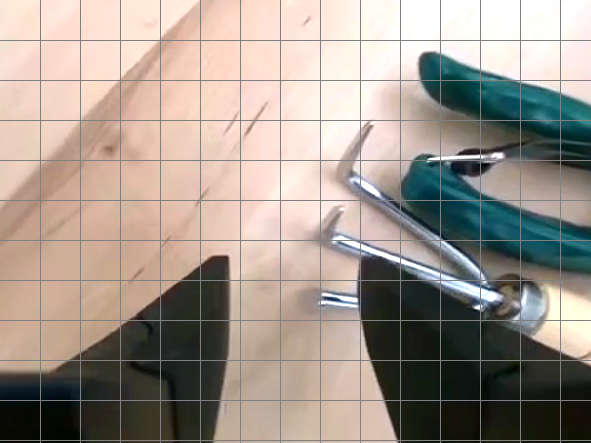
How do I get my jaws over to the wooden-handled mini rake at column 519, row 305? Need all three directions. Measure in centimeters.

right 6.0 cm, down 1.5 cm, forward 1.4 cm

